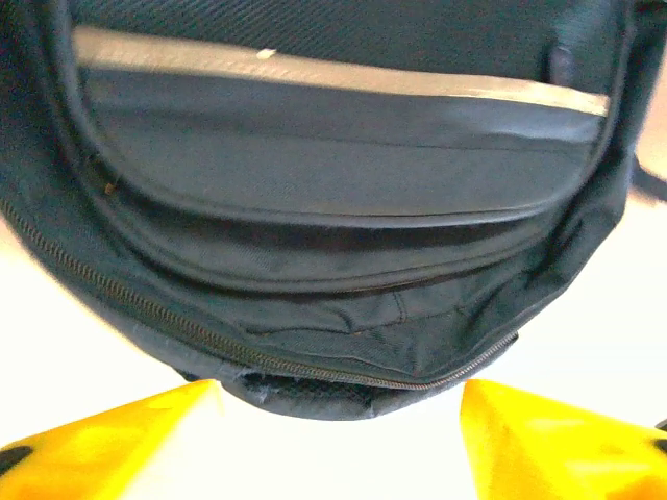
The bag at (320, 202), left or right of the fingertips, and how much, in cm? Left 0.8 cm
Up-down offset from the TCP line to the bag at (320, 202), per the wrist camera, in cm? Up 1.8 cm
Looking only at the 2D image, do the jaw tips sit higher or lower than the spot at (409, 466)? Higher
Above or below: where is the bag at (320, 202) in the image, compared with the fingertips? Above
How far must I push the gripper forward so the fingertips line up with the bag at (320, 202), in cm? About 8.6 cm
